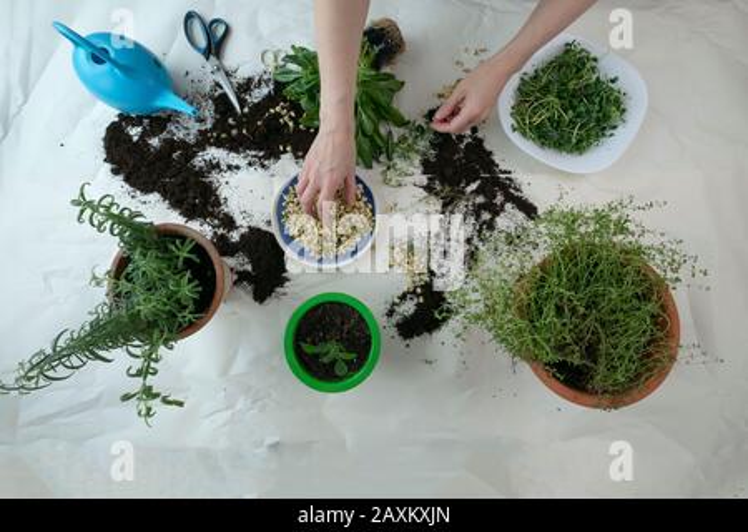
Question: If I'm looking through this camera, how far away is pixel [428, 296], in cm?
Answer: approx. 151.5 centimeters

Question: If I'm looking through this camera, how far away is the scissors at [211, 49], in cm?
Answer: approx. 156.1 centimeters

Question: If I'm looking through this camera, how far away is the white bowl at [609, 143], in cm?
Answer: approx. 151.4 centimeters

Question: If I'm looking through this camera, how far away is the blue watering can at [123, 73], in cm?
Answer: approx. 146.6 centimeters

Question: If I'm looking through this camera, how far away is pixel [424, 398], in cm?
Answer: approx. 150.6 centimeters

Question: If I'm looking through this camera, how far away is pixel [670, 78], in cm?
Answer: approx. 158.4 centimeters

